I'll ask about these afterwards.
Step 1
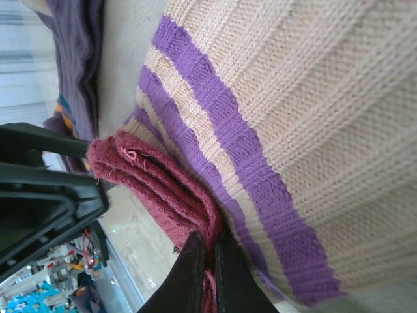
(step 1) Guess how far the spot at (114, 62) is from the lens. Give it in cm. about 15.1cm
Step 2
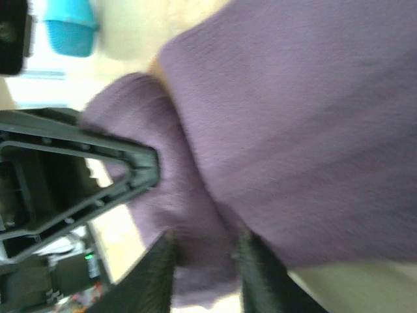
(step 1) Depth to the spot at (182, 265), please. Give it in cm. about 6.6cm
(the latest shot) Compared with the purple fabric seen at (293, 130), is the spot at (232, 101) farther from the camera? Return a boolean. true
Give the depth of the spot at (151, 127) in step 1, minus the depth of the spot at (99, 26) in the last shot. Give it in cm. -15.5cm
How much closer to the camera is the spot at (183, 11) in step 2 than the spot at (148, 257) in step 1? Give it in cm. 7.8cm
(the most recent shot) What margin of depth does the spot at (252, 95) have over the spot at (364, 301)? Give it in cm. about 2.6cm
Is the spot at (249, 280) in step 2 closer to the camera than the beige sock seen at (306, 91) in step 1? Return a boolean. false
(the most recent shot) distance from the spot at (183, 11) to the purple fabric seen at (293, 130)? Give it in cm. about 8.8cm
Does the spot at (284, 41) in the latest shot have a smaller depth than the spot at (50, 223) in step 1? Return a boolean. true
